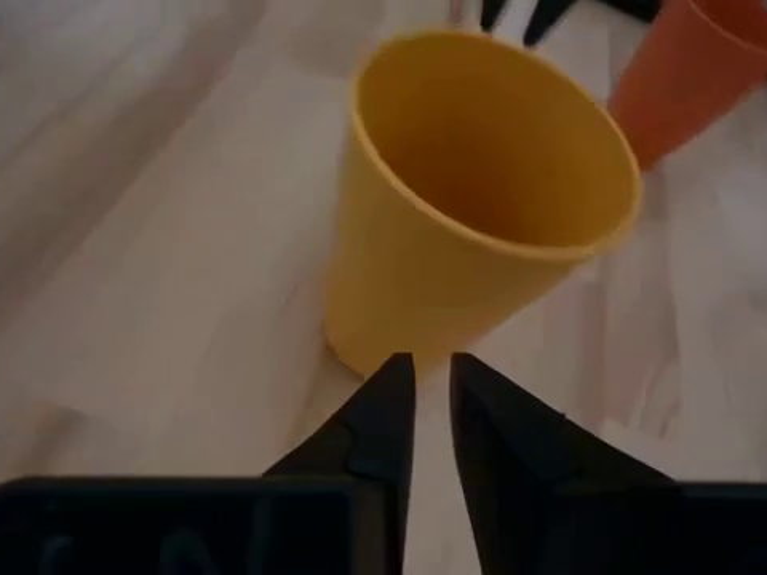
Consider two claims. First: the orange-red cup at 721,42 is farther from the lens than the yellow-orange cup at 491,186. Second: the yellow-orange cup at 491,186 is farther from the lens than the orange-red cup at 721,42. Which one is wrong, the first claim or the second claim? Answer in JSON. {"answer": "the second claim"}
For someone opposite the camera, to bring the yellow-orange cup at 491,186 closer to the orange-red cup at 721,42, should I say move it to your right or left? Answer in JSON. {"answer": "left"}
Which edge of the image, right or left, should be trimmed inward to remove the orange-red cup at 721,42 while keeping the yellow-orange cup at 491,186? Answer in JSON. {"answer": "right"}
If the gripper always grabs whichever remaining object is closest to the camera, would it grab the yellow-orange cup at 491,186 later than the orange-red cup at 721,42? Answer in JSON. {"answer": "no"}
